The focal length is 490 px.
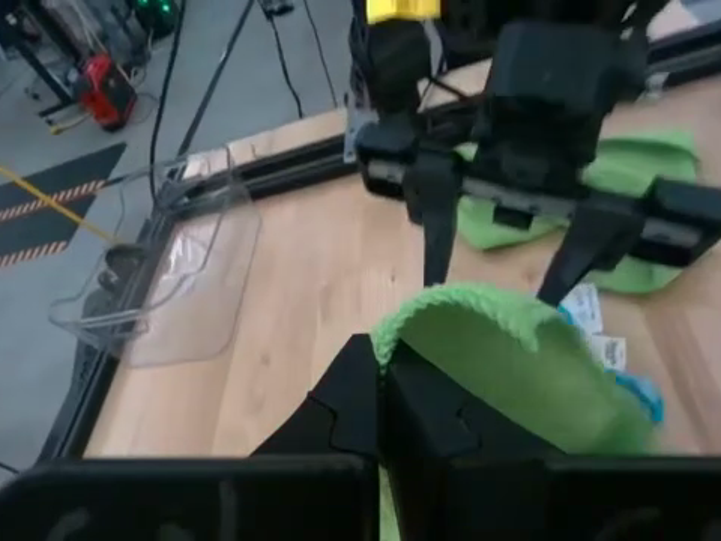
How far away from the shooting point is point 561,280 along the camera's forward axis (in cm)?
23.8

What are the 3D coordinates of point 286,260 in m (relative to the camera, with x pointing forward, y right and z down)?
(0.574, -0.089, -0.012)

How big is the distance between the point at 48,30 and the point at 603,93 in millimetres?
4733

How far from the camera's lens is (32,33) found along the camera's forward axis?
12.321ft

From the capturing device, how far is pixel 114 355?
514 mm

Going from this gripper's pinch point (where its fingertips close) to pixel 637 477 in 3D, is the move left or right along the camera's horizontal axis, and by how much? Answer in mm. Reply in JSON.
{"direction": "right", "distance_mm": 17}

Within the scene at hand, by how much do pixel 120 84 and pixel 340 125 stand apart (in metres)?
3.44

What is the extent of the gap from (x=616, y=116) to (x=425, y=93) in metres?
0.25

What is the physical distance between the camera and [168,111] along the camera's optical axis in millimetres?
3301

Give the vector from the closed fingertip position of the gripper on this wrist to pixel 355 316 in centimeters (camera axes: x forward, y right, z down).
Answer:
(37.5, -0.9, 2.5)

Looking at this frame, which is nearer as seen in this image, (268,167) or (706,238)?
(706,238)

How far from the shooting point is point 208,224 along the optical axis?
26.85 inches

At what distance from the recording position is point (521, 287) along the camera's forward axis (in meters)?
0.44

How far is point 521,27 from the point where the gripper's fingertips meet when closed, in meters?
0.18

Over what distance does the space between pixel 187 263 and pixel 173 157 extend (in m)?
2.46

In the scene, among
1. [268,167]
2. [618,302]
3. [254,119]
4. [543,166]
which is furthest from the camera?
[254,119]

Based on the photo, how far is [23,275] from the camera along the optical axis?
2.50 meters

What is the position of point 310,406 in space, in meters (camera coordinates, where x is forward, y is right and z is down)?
(0.071, -0.007, 0.020)

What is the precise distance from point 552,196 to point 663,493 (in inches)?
9.49

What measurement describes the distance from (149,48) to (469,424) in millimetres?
5145

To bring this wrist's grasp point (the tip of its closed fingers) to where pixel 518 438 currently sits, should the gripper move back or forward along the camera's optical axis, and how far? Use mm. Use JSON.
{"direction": "back", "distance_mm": 47}

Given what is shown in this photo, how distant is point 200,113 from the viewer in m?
3.12

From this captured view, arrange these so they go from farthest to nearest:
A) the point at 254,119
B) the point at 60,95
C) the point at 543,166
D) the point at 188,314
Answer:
1. the point at 60,95
2. the point at 254,119
3. the point at 188,314
4. the point at 543,166

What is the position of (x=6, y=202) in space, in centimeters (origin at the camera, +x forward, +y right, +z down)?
(322.9, -247.5, -47.9)

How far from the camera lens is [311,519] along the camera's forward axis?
3.6 cm

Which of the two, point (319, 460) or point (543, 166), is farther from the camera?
point (543, 166)

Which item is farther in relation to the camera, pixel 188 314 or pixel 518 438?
pixel 188 314
